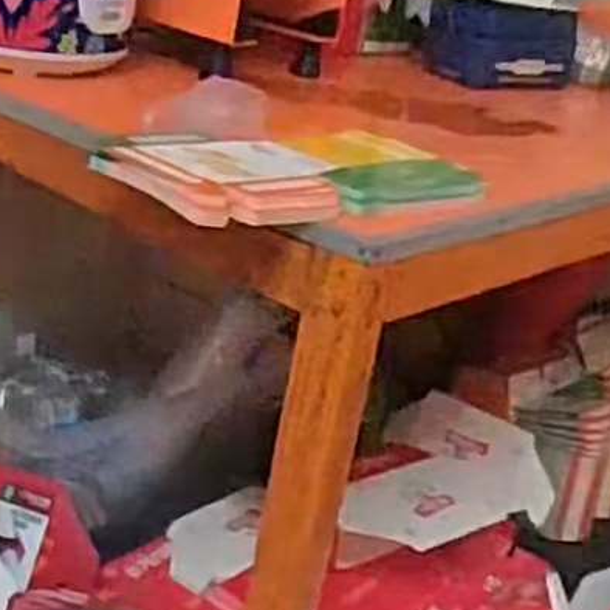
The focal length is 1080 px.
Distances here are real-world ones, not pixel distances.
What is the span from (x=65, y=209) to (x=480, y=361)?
68.2cm

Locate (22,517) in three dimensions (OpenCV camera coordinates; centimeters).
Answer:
(-31.7, 24.0, 118.0)

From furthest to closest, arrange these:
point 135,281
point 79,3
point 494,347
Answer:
point 494,347
point 135,281
point 79,3

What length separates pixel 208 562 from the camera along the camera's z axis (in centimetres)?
130.1

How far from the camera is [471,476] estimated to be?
1379 millimetres

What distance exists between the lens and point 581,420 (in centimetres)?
171.9

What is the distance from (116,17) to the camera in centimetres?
120.1

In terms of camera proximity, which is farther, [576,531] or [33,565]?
[576,531]

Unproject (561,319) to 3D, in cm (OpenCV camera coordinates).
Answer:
(41.3, 2.6, 185.0)

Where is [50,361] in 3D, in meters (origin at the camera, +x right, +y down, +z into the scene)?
(-0.358, 0.079, 1.487)

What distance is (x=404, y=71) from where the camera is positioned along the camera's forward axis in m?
1.609

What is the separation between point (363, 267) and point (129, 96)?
55.9 centimetres

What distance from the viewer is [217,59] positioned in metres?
1.303

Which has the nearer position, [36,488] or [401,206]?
[401,206]

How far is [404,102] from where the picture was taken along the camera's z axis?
1617 millimetres

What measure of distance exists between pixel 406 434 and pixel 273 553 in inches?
27.79

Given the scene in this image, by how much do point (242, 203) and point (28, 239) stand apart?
72.4cm

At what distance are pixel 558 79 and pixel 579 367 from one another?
0.536 metres

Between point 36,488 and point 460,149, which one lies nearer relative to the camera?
point 36,488

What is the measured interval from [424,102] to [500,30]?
148mm

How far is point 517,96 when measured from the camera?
1623 millimetres

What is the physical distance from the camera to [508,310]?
5.764 feet

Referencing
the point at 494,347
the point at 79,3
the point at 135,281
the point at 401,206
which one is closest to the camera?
the point at 401,206
